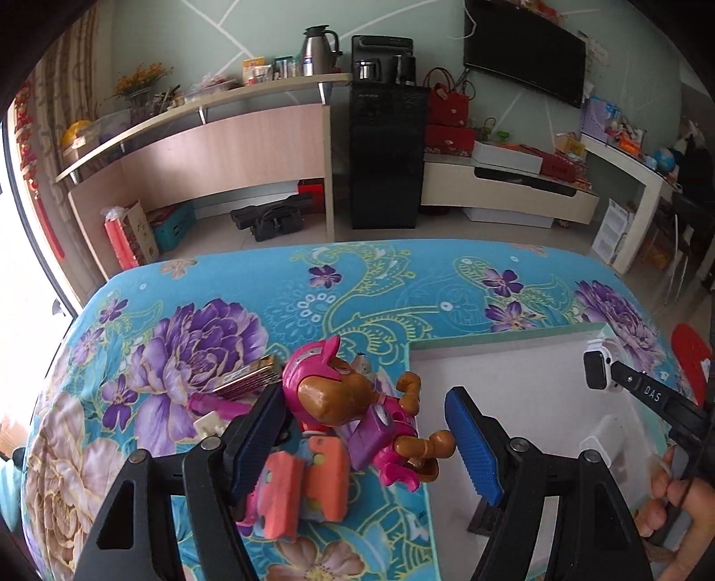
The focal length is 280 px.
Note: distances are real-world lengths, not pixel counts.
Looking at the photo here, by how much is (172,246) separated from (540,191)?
6.818ft

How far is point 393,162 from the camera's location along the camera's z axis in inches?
42.11

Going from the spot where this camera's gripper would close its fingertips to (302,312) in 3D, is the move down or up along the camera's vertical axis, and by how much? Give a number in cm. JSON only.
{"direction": "up", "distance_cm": 3.8}

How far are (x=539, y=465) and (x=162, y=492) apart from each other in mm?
110

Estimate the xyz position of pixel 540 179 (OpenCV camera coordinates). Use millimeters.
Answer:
(994, -758, 1163)

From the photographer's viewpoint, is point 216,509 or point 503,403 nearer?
point 216,509

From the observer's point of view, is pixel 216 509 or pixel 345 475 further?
pixel 345 475

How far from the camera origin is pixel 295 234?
1.215 m

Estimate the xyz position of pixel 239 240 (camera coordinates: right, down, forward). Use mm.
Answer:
(-612, -370, 1228)

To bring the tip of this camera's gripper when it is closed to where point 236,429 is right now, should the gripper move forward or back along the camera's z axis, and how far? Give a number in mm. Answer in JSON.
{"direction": "back", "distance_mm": 53}

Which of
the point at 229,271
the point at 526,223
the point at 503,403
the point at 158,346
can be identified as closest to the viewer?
the point at 503,403

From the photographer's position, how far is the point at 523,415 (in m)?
0.219

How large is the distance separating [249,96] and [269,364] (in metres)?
1.396

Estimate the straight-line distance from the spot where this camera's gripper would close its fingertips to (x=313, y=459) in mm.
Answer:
103

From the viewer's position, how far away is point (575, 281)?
35.7 cm

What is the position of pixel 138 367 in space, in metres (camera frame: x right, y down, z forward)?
(-0.272, 0.063, 0.247)

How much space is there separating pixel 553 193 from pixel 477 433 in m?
1.721

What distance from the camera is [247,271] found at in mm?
366

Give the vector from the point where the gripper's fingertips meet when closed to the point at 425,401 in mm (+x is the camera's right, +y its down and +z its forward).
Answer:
(57, 44, 108)

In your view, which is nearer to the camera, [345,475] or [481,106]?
[345,475]

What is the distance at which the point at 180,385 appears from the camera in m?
0.241

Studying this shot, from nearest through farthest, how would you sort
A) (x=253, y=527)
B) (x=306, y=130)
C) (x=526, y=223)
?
(x=253, y=527) < (x=306, y=130) < (x=526, y=223)

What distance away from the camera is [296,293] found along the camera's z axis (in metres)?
0.333

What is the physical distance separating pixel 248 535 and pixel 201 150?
1510mm

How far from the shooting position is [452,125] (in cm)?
112.2

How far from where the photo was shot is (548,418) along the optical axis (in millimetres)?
213

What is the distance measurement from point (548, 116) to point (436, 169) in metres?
1.103
